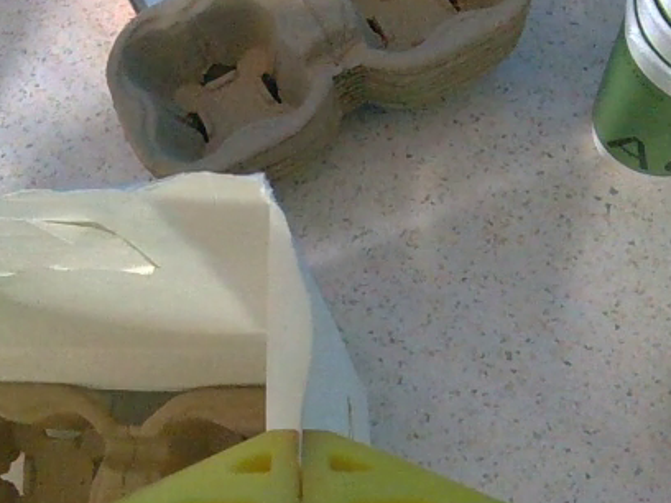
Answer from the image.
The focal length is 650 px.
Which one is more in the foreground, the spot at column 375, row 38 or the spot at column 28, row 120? the spot at column 375, row 38
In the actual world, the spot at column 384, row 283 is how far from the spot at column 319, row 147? 8.3 centimeters
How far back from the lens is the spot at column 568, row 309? 33.8 centimeters
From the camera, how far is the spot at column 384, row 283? 35.2 centimeters
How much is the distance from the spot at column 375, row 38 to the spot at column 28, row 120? 23.4 centimeters
